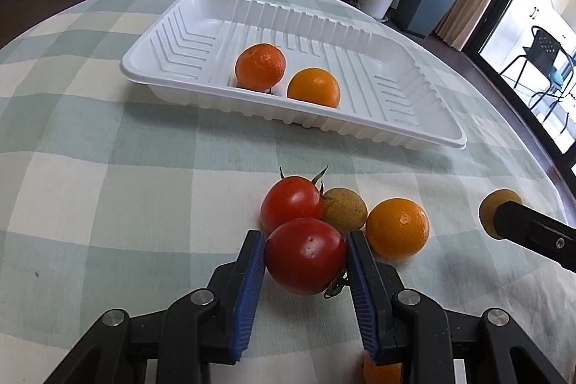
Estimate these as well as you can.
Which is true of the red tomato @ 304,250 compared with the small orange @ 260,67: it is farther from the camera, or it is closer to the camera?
Closer
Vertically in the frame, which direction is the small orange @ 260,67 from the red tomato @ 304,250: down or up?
Up
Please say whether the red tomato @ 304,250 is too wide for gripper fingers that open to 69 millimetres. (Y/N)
N
